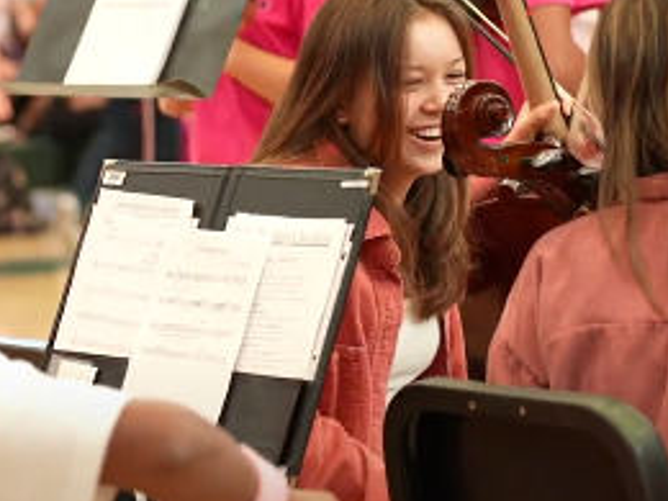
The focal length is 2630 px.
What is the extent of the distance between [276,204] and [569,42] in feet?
5.31

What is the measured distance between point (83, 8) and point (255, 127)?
421 mm

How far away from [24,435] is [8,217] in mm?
9287

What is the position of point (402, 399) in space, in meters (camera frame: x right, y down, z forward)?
(0.06, 0.14, 2.53)

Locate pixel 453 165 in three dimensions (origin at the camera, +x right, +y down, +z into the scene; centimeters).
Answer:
(15, -11, 327)

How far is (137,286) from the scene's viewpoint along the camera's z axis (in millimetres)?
2865

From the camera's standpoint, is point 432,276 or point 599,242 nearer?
point 599,242

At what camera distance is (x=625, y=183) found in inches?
114

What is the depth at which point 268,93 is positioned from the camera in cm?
438

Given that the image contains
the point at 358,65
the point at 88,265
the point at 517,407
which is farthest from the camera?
the point at 358,65

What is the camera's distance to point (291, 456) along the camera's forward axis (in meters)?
2.67

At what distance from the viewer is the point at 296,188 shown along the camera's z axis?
2.80 m

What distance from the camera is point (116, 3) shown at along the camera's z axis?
4.24 m

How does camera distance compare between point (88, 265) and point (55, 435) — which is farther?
point (88, 265)

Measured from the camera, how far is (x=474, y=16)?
12.5 ft

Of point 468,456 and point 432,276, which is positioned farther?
point 432,276

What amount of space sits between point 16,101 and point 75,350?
9.37 metres

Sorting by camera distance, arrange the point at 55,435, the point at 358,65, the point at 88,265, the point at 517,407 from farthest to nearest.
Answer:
the point at 358,65 → the point at 88,265 → the point at 517,407 → the point at 55,435

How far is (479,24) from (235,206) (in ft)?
3.52

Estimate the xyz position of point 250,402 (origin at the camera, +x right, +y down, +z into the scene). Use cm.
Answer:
(-9, 16, 273)

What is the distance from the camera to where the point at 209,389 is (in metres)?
2.74

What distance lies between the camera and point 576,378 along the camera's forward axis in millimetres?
2884

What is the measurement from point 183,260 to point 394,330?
0.49 m
